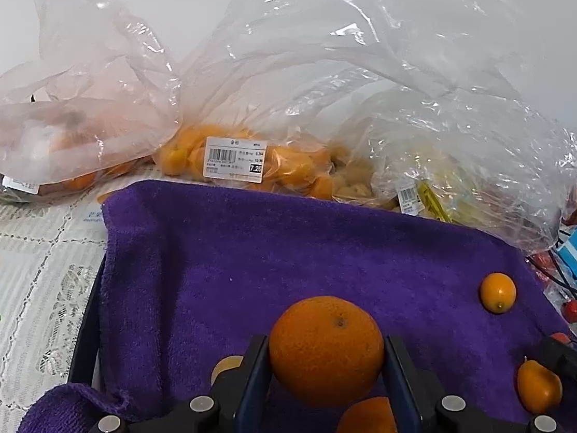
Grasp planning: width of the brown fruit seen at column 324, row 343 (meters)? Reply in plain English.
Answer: To fit around the brown fruit seen at column 324, row 343, the fingers should spread 0.039 meters.
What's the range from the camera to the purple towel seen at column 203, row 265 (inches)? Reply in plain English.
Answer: The purple towel seen at column 203, row 265 has a depth from the camera of 7.5 inches.
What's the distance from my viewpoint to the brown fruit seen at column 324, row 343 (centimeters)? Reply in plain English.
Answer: The brown fruit seen at column 324, row 343 lies at roughly 10.0 centimeters from the camera.
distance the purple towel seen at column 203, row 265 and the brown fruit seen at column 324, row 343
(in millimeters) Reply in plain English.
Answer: The estimated distance from the brown fruit seen at column 324, row 343 to the purple towel seen at column 203, row 265 is 121 millimeters.
